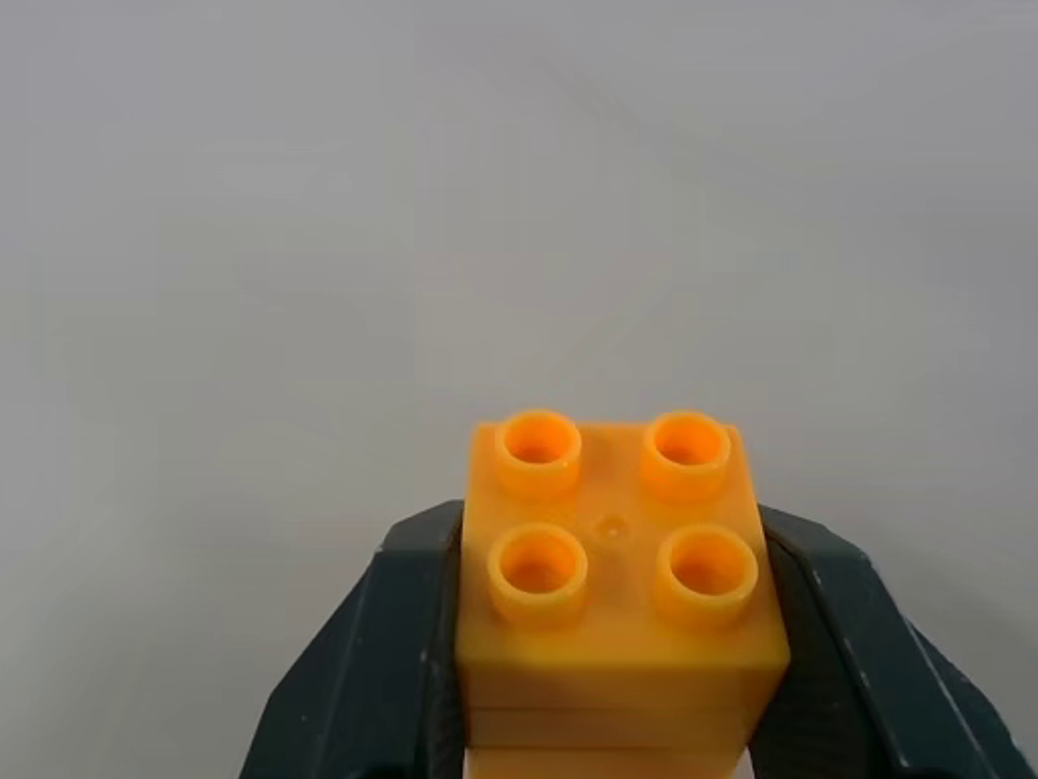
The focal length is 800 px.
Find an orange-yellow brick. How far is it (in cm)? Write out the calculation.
Pixel: (622, 600)
Edge pixels: (461, 610), (779, 610)
Size in the image = 779 - 461 = 318 px
Actual size ~ 3.1 cm
Distance = focal length * actual size / size in the image = 800 * 3.1 / 318 = 7.8 cm
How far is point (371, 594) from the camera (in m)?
0.071
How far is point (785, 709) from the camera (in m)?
0.075
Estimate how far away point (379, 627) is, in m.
0.067
